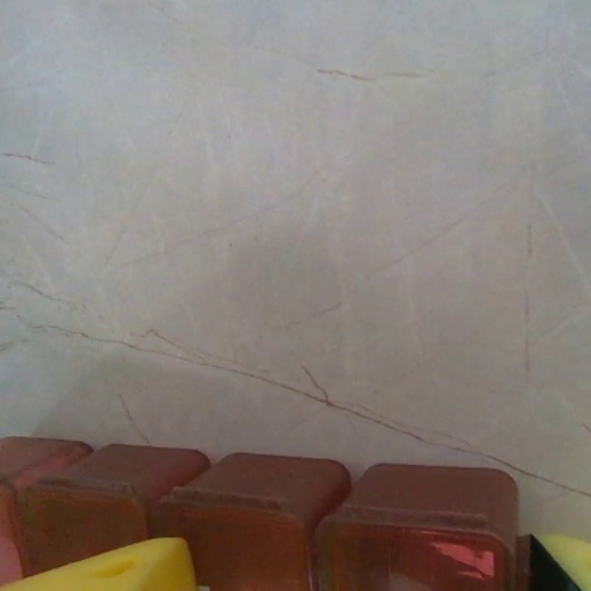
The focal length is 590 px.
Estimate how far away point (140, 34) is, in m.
0.099
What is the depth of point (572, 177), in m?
0.083
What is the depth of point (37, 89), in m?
0.108
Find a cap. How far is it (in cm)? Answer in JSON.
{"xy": [419, 547], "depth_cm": 8.0}
